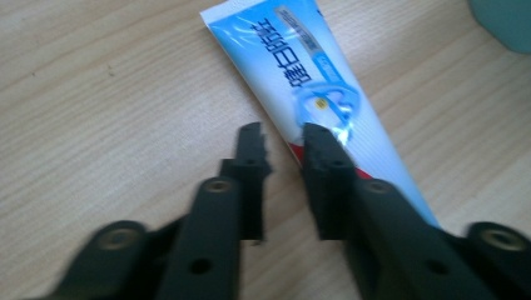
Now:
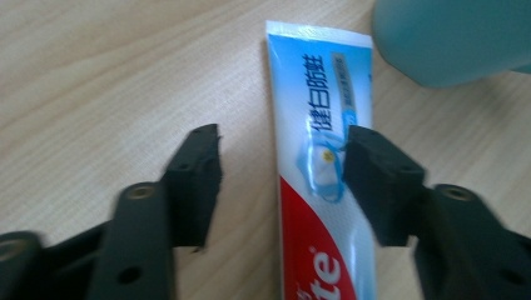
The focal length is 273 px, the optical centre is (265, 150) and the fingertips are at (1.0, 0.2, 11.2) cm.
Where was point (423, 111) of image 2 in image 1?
[507, 74]
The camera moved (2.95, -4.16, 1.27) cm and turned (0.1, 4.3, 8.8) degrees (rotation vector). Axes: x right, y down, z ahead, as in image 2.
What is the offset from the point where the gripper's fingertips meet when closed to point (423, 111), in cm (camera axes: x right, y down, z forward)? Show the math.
Match in image 1: (507, 74)
Lens distortion: small
With the camera's turn undone = (507, 74) rotated by (-0.1, -4.3, -8.8) degrees = (459, 46)
Shift in y = 46 - 111 = -65 px
Pixels from centre = 46 - 150 = -104 px
Depth = (focal length × move down - pixels from centre × move ahead) / shift = (273 × (-4.16) - (-104) × 1.27) / (-65) = (-1135.68 - (-132.08)) / (-65) = -1003.6 / (-65) = 15.4 cm
Right of the camera = (x - centre x) × depth / focal length = (423 - 265) × 15.4 / 273 = 8.9 cm
Down from the camera = (y - centre y) × depth / focal length = (111 - 150) × 15.4 / 273 = -2.2 cm
Offset = (right, down, depth) - fingertips = (8.9, -2.2, 15.4) - (1.0, 0.2, 11.2) = (7.9, -2.4, 4.2) cm
Would closing now pinch that exact spot? no
